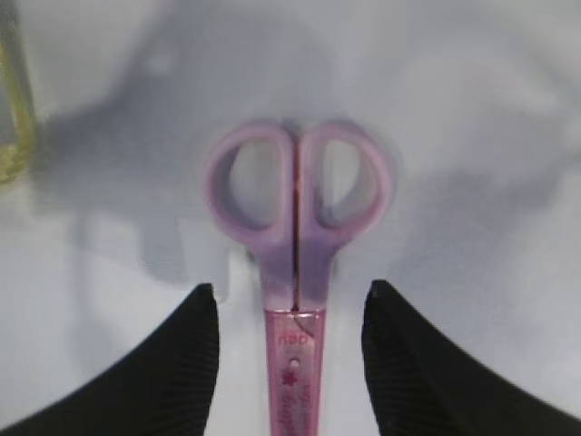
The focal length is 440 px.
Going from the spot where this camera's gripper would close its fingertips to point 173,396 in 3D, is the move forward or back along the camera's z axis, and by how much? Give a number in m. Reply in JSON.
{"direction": "back", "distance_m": 0.042}

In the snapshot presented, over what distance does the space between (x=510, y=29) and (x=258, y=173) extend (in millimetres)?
79

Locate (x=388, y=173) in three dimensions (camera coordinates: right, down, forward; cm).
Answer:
(2.8, -0.8, 12.8)

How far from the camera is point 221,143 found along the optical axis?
0.415 ft

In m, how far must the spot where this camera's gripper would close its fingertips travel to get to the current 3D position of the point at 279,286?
0.011

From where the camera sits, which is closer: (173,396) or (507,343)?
(173,396)

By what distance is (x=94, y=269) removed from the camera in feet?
0.442

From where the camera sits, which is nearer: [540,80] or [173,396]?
[173,396]

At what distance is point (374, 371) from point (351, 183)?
51 millimetres

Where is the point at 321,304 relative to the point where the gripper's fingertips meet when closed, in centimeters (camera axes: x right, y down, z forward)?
(1.0, 0.6, 1.2)

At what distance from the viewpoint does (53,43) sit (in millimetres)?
121

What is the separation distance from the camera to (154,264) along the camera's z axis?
134mm

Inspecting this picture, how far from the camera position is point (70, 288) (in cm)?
13.6

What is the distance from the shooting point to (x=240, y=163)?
128 mm

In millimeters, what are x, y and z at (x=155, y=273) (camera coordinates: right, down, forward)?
(-41, 22, 135)

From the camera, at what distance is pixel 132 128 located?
0.413 ft

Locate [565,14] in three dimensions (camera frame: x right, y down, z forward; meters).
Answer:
(0.073, -0.049, 0.119)

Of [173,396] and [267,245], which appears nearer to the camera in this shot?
[173,396]

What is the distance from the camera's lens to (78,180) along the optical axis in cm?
12.9

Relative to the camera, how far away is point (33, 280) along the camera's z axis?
136 millimetres

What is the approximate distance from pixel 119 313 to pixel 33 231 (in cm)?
3.5

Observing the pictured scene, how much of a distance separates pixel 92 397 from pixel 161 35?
0.091 meters

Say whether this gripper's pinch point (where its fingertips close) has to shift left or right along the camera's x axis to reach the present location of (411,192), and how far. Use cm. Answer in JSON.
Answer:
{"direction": "right", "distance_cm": 3.6}

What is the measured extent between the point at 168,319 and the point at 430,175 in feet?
0.266
